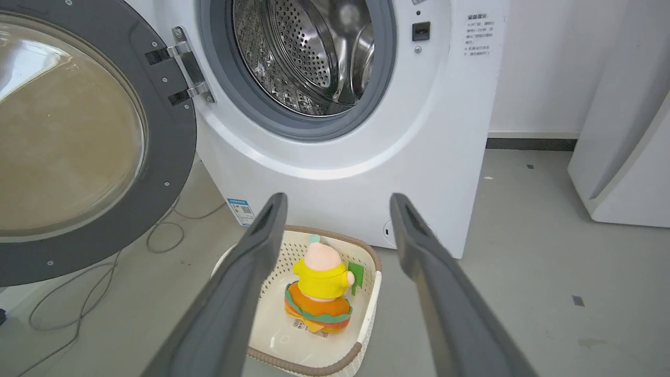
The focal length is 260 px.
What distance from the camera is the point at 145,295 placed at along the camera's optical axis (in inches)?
26.71

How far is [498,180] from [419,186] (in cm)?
45.1

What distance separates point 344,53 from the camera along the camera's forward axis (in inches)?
29.00

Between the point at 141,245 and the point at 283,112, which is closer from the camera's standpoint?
the point at 283,112

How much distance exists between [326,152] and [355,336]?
355 millimetres

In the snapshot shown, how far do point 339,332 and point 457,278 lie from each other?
498 mm

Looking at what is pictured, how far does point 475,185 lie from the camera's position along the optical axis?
0.430 meters

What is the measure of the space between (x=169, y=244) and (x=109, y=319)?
0.811 feet

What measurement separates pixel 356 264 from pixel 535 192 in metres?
0.573

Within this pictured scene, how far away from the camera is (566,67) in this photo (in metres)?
0.675

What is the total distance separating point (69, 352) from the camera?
57.4cm

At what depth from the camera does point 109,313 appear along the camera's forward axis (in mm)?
649

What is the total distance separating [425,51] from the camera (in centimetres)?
34.4

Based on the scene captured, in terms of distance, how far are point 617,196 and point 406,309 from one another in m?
0.513

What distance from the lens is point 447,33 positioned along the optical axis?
0.319 metres

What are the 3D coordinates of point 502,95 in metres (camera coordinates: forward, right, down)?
(0.774, 0.517, -0.273)

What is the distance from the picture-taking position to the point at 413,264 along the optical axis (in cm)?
8.5

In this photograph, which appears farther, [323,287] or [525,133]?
[525,133]

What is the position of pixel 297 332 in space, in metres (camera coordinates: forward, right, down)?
(0.521, -0.073, 0.300)

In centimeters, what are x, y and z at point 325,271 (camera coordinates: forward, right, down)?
(48.3, -1.5, 16.2)

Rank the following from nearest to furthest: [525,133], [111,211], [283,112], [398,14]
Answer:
[398,14]
[111,211]
[283,112]
[525,133]

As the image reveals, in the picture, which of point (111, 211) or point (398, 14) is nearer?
point (398, 14)

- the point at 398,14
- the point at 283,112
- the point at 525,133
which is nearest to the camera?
the point at 398,14
